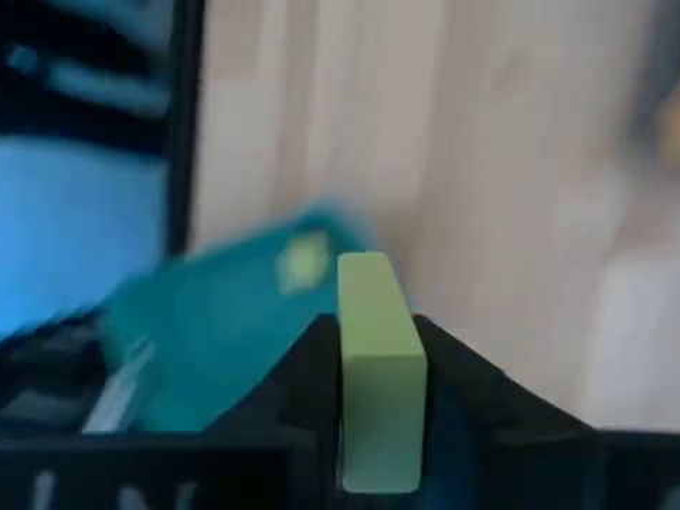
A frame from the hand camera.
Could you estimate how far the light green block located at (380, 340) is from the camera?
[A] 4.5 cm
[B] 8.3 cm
[B]
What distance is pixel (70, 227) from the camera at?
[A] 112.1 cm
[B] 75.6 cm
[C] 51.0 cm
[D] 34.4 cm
[A]
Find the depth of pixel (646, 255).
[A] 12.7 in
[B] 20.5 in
[A]
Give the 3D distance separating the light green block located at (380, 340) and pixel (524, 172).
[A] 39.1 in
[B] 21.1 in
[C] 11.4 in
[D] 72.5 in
[C]
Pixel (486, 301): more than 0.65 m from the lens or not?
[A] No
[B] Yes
[A]
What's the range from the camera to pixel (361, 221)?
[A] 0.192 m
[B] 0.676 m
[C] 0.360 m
[C]
